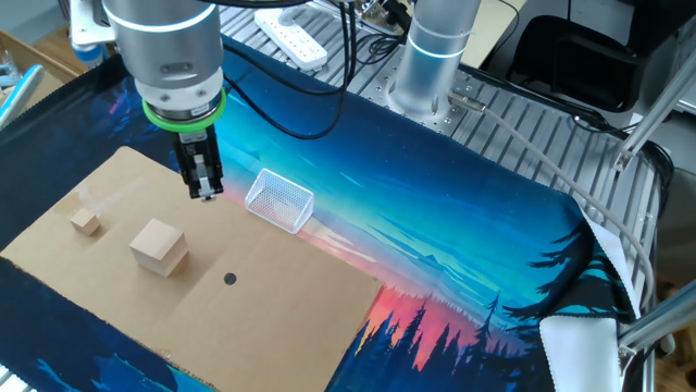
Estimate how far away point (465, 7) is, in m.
0.931
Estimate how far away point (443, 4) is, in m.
0.933
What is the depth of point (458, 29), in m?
0.970
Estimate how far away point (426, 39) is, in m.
0.997
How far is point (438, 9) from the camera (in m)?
0.942
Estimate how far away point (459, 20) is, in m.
0.951
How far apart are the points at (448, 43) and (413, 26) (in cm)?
8.3
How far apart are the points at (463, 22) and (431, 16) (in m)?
0.064
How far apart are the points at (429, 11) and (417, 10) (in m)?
0.042
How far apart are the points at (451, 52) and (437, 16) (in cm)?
9.0
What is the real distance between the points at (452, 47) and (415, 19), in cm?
9.4
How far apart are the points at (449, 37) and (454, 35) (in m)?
0.009
